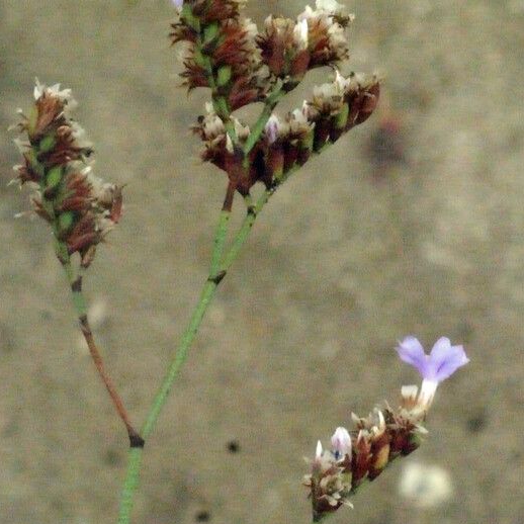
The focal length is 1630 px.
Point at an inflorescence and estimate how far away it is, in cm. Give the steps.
Pixel: (65, 175)
Edges: (36, 84), (91, 260)
Size in the image = sqrt((91 - 36)**2 + (260 - 84)**2) = 184 px
Real size ~ 1.8 cm
Distance from the camera = focal length * real size / size in the image = 1630 * 1.8 / 184 = 15.9 cm
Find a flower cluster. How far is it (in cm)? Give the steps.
Pixel: (381, 430)
Edges: (313, 513), (454, 347)
Size in the image = sqrt((454 - 313)**2 + (513 - 347)**2) = 218 px
Real size ~ 2.3 cm
Distance from the camera = focal length * real size / size in the image = 1630 * 2.3 / 218 = 17.2 cm
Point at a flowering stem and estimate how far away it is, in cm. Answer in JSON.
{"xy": [172, 376], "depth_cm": 16.1}
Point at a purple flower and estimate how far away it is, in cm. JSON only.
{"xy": [434, 359], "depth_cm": 17.5}
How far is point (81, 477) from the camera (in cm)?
26.0
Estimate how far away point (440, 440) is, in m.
0.260
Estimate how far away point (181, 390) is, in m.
0.262
